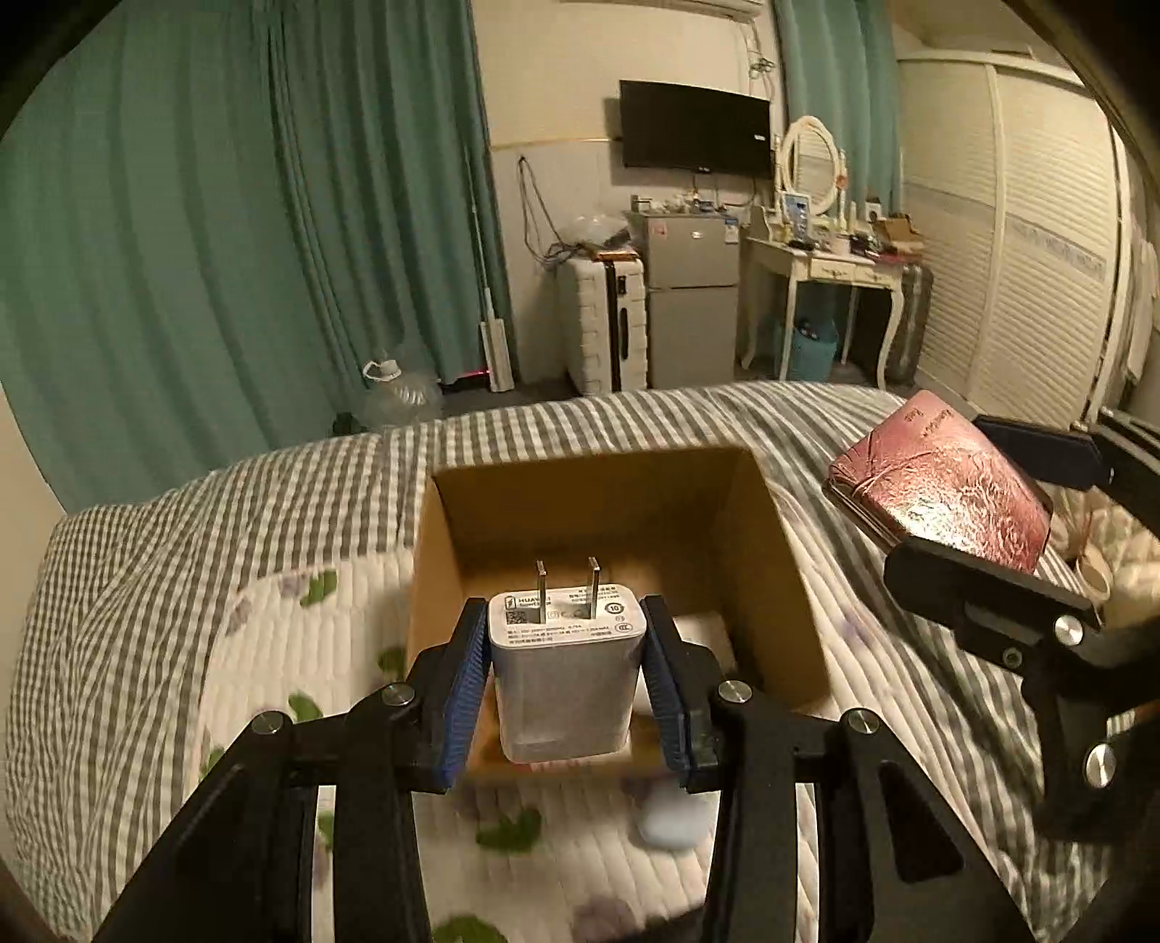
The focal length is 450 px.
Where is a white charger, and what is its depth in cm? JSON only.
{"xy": [567, 672], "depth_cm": 9.9}
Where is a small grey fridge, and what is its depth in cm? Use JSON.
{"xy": [689, 296], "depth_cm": 162.5}
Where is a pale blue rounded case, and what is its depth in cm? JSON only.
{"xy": [674, 815], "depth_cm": 22.6}
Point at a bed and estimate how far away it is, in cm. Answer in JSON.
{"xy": [216, 521], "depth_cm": 40.5}
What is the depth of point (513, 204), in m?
1.652
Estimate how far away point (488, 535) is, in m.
0.345
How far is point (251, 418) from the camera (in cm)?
122.0
